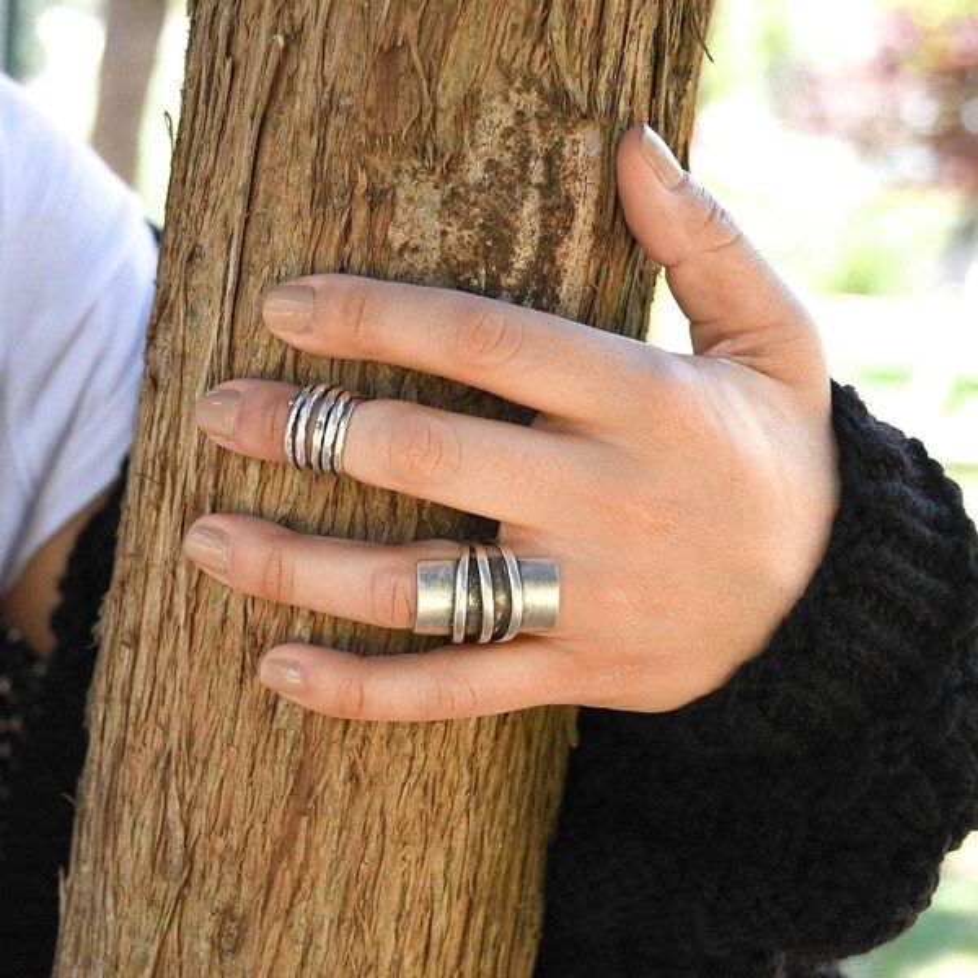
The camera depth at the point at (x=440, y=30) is thirty-eight centimetres.
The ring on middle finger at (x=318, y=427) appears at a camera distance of thirty-seven centimetres.
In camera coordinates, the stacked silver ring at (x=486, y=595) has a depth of thirty-seven centimetres.
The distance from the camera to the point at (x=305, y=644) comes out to thirty-nine centimetres.
